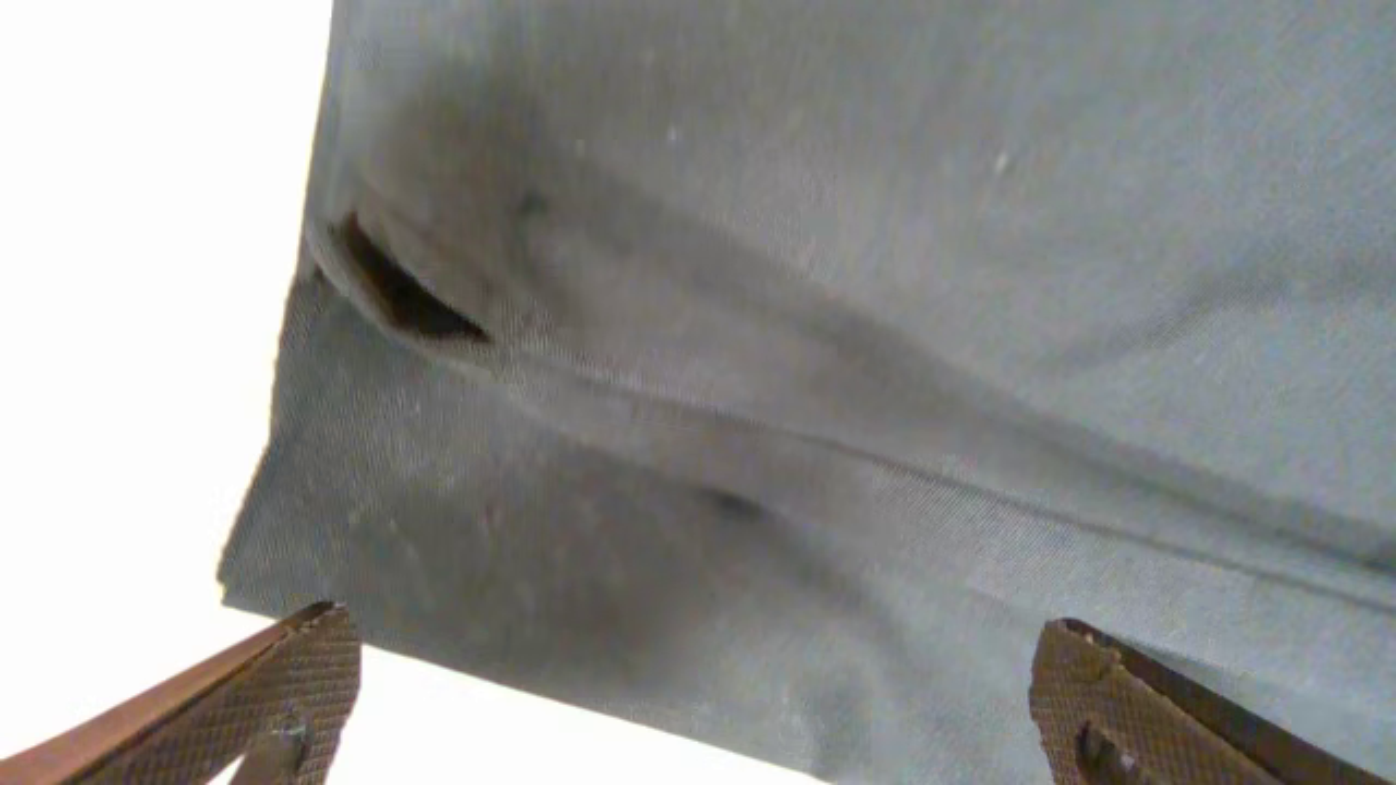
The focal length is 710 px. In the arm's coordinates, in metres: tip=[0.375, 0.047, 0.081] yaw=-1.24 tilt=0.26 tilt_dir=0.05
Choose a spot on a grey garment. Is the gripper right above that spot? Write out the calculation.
Grey garment: at (864, 367)
Where the gripper would land: (671, 455)
Offset right in the image ≈ 0.049 m
Offset up in the image ≈ 0.023 m
Image right, in the arm's axes = (cos(yaw), sin(yaw)) = (cos(-1.24), sin(-1.24)) = (0.325, -0.946)
Image up, in the arm's axes = (-sin(yaw), cos(yaw)) = (0.946, 0.325)
Move = offset right × image right + offset up × image up = 0.049 × (0.325, -0.946) + 0.023 × (0.946, 0.325) = (0.038, -0.039) m
Goal = tip + move = (0.375, 0.047) + (0.038, -0.039) = (0.413, 0.008) m
Length of the move = √(0.038² + (-0.039)²) = 0.054 m
Lined up (within 0.02 m)? 0.054 ≥ 0.02, so no
